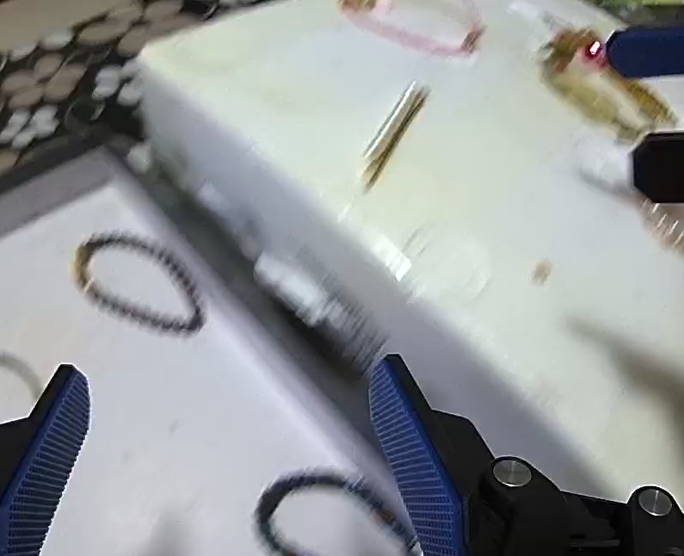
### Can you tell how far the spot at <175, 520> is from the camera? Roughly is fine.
0.19 m

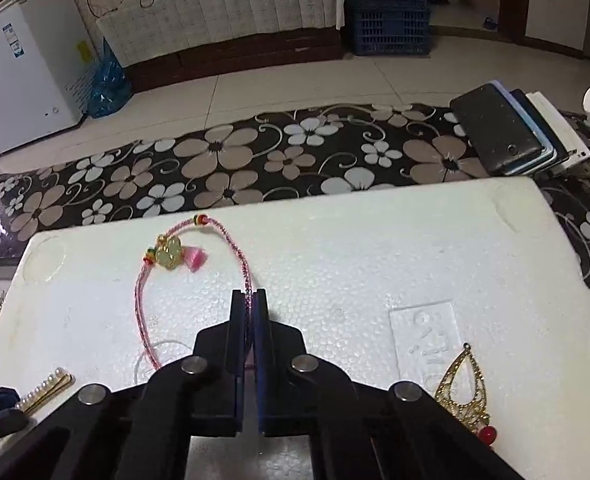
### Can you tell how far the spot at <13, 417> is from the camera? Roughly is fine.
0.09 m

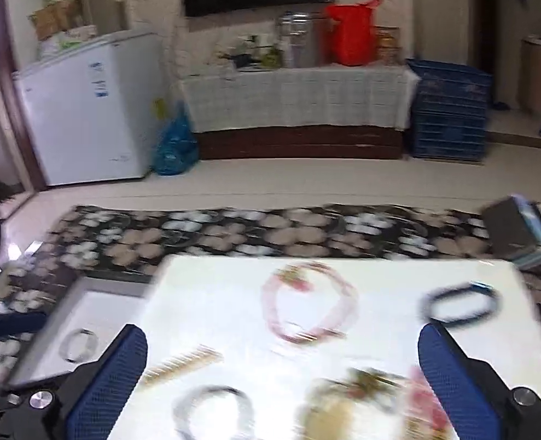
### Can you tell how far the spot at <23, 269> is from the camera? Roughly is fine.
0.50 m

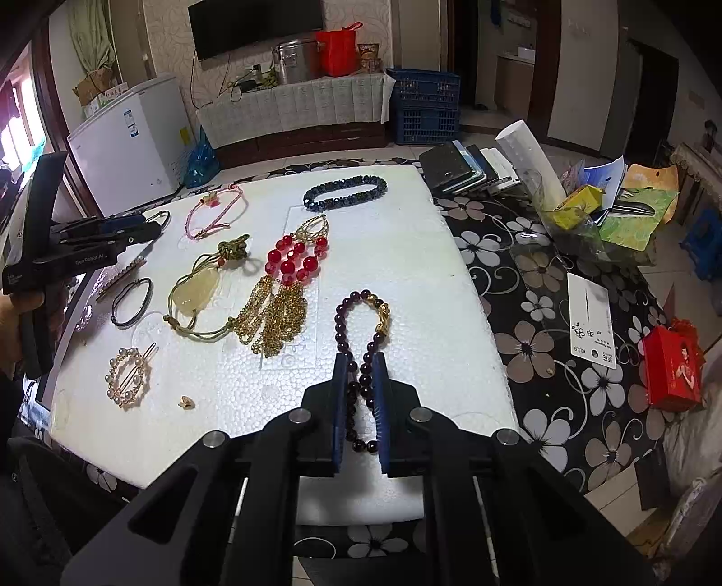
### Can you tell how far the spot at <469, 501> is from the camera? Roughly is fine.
0.04 m

